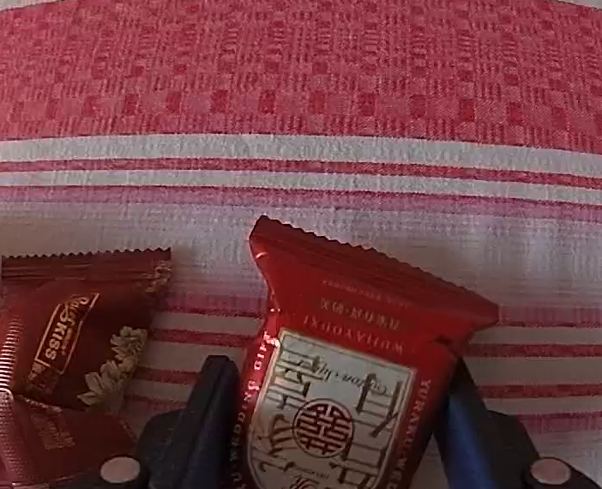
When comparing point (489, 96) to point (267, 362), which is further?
point (489, 96)

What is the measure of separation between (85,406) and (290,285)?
0.245 ft

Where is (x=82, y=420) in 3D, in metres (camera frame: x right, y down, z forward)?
(-0.061, 0.049, 0.135)

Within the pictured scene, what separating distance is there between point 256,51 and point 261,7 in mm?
18

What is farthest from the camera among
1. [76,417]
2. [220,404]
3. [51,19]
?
[51,19]

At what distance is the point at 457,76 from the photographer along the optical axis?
161mm

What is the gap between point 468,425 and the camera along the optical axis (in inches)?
3.77

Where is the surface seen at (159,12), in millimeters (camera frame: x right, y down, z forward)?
(-52, -83, 175)

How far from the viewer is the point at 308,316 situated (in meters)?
0.112

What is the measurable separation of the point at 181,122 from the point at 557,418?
15.0cm

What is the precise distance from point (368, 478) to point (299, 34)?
0.136 metres

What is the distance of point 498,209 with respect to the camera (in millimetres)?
152

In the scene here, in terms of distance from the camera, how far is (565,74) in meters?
0.158

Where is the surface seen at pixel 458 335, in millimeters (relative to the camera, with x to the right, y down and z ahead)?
(33, 19, 106)

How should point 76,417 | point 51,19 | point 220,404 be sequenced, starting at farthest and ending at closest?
1. point 51,19
2. point 76,417
3. point 220,404

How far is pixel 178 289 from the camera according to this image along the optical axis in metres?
0.157

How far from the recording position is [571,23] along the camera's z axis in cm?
16.1

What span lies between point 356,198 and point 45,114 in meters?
0.115

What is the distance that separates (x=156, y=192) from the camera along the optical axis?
163 millimetres

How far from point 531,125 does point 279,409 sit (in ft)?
0.382

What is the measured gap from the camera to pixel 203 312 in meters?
0.155

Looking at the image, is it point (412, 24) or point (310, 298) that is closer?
point (310, 298)
